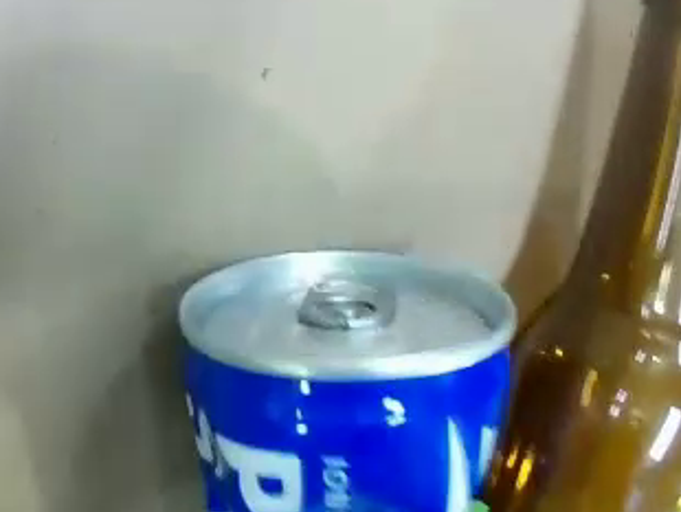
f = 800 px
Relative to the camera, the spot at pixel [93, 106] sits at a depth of 12.2 cm.
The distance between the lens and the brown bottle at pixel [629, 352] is 13.9 cm.
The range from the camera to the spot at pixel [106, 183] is 12.6 cm.
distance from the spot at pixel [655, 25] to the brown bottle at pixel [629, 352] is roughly 6.2 cm
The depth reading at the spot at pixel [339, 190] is 14.6 cm.
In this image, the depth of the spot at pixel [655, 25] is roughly 14.1 cm.
